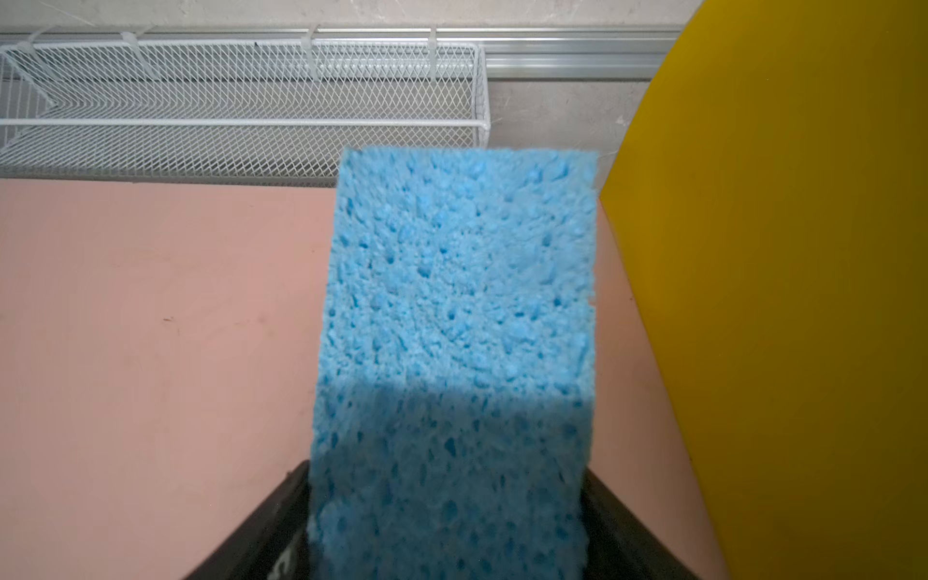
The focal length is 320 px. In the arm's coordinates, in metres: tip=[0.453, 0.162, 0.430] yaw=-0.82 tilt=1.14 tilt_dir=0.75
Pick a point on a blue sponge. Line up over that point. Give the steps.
Blue sponge: at (452, 301)
Going straight down, the gripper lands at: (440, 484)
Offset right in the picture ≈ 0.001 m
Offset up in the picture ≈ 0.022 m
Picture right, in the arm's axes = (cos(yaw), sin(yaw)) = (cos(-0.82), sin(-0.82)) = (0.682, -0.731)
Picture up, in the arm's axes = (-sin(yaw), cos(yaw)) = (0.731, 0.682)
Move = offset right · picture right + offset up · picture up = 0.001 · (0.682, -0.731) + 0.022 · (0.731, 0.682) = (0.017, 0.014) m
Goal = tip + move = (0.453, 0.162) + (0.017, 0.014) = (0.470, 0.176) m
Length of the move = √(0.017² + 0.014²) = 0.022 m
Lined up already (within 0.02 m)? 0.022 ≥ 0.02, so no
